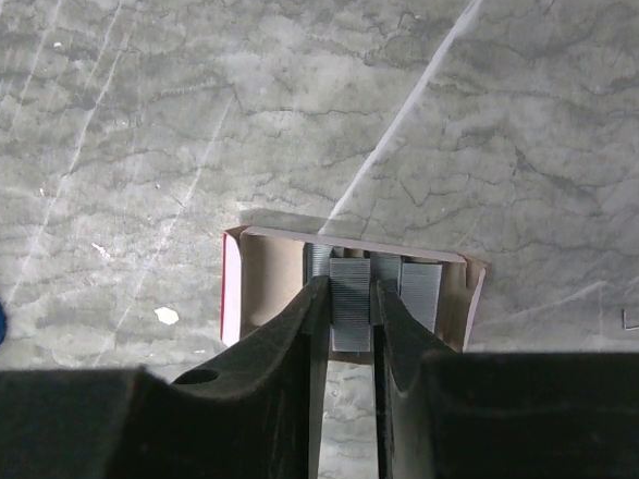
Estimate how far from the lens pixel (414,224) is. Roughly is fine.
14 cm
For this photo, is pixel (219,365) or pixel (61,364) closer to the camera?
Pixel (219,365)
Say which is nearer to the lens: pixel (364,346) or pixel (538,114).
Pixel (538,114)
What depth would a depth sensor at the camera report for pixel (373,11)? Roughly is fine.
12 cm
